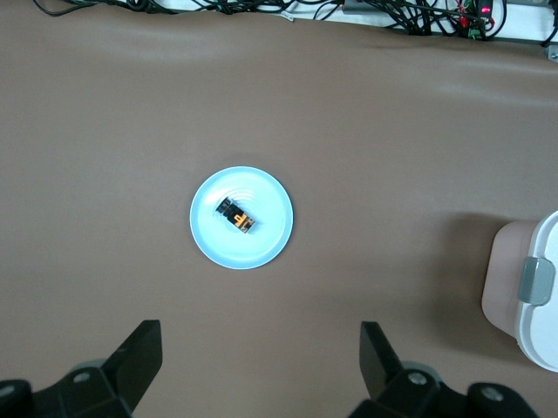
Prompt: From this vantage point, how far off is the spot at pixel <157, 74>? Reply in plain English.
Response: Estimated at 635 mm.

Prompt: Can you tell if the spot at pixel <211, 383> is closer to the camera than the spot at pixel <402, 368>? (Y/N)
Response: N.

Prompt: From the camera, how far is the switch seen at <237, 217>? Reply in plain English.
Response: Somewhere near 589 mm.

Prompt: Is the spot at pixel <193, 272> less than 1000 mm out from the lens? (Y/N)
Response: Y.

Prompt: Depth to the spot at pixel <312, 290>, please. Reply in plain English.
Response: Maybe 622 mm.

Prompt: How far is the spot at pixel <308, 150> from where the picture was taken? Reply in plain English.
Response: Around 628 mm.

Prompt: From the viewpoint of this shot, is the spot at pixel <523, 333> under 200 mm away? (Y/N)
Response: N.

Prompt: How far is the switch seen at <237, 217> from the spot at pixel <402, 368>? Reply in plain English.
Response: That's roughly 490 mm.

